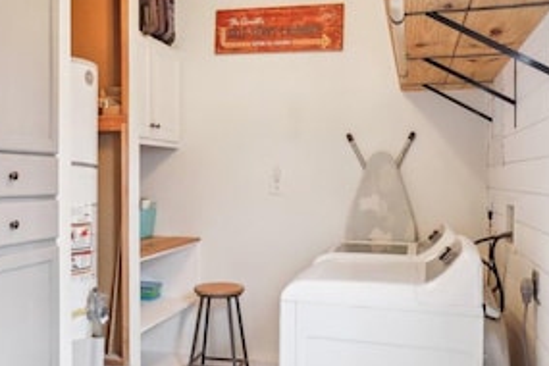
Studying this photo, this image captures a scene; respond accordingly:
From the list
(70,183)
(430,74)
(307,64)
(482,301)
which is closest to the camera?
(482,301)

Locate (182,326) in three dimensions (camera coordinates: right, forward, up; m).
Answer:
(-0.60, 3.93, -0.92)

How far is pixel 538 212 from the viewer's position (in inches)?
80.6

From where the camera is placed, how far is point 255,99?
153 inches

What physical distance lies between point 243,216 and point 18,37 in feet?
7.04

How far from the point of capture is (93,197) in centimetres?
263

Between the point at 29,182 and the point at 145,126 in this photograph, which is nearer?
the point at 29,182

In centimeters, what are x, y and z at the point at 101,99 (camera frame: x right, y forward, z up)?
(-83, 283, 40)

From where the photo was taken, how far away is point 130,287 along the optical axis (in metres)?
2.86

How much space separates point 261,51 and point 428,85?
1.07m

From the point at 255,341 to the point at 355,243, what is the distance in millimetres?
987

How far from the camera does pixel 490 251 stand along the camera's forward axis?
3131mm

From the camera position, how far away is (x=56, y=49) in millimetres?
2202

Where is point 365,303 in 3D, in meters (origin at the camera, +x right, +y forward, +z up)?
(0.28, 2.03, -0.39)

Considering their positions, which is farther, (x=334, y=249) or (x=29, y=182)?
(x=334, y=249)

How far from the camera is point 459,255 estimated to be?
2.11 metres

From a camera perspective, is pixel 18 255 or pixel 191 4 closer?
pixel 18 255

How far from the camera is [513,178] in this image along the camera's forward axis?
257 cm

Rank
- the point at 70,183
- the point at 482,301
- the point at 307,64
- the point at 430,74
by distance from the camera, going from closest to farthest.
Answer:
the point at 482,301 → the point at 70,183 → the point at 430,74 → the point at 307,64

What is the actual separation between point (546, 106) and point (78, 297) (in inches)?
72.4

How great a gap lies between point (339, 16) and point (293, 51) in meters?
0.34

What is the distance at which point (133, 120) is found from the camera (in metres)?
2.90

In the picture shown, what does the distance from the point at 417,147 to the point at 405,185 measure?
234 millimetres
